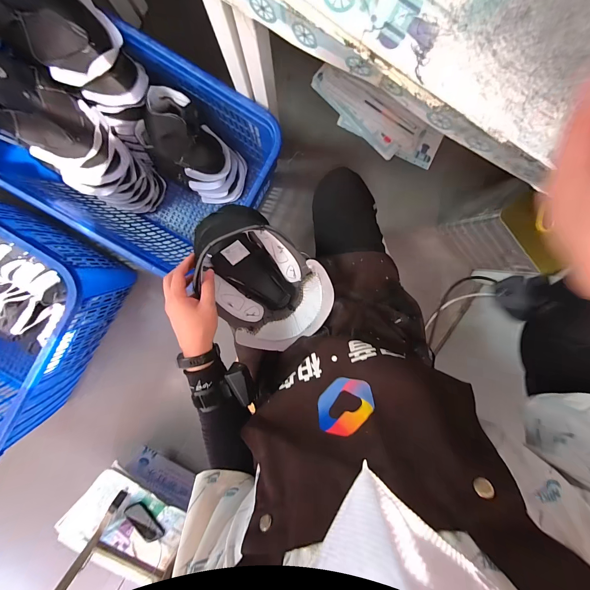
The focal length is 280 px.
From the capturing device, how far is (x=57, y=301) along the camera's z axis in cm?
101.8

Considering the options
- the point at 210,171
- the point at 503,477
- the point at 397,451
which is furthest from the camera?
the point at 210,171

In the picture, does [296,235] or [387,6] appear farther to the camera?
[296,235]

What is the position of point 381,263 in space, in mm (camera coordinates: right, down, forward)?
(178, -66, 576)

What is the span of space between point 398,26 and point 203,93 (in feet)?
2.068

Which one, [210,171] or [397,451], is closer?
[397,451]

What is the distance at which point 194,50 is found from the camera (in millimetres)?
1151

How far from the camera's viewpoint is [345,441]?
300mm

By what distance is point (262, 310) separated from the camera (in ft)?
1.795

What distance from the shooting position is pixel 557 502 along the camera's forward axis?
7.83 inches

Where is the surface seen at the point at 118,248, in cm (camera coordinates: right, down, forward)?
(-47.6, -12.6, 75.0)

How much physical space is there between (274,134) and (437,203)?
0.735 m

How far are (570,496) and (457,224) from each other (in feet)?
3.091

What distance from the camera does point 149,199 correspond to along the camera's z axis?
3.486 feet

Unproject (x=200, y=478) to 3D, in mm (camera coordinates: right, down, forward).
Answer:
(-130, 251, 382)

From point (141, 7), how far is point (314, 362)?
137.6 cm

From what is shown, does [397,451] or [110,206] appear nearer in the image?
[397,451]

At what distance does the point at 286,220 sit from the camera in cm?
111.3

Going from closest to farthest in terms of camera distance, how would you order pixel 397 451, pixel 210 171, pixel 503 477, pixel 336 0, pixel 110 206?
1. pixel 503 477
2. pixel 397 451
3. pixel 336 0
4. pixel 210 171
5. pixel 110 206

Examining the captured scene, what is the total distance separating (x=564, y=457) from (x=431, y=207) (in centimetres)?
105.5

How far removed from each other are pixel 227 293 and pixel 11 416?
2.809ft

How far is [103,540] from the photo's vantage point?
1.044m

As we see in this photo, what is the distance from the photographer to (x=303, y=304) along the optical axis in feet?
1.829
